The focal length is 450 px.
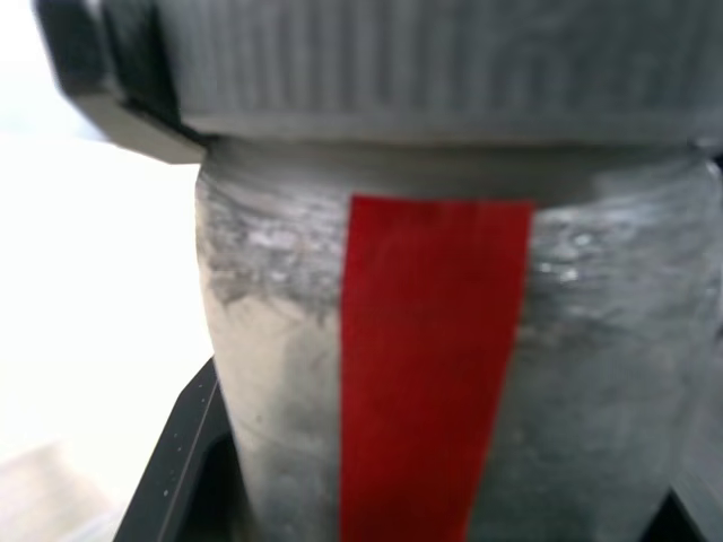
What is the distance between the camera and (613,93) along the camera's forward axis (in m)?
0.049

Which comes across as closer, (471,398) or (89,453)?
(471,398)

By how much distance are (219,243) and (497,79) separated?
4.1cm

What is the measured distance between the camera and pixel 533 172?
53 millimetres

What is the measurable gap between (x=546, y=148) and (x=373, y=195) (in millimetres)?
21

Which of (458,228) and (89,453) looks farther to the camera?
(89,453)

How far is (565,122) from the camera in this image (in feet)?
0.164

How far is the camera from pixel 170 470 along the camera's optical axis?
6.2 cm

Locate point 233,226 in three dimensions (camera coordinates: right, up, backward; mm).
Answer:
(-18, 6, -62)

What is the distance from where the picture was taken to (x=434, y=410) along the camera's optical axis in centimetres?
5.8

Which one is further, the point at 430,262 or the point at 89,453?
the point at 89,453

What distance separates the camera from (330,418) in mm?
60

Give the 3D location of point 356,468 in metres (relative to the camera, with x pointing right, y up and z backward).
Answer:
(-0.001, -0.027, -0.062)

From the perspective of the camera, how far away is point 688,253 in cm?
6.0

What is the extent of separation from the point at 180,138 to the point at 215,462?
0.047 meters

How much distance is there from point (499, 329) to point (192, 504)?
0.154ft

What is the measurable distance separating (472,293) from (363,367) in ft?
0.055

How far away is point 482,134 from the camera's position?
0.168 ft

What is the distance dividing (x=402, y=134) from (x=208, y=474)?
5.4cm

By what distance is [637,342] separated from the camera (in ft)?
0.193

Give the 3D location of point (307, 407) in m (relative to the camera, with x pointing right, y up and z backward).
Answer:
(-0.007, -0.018, -0.061)
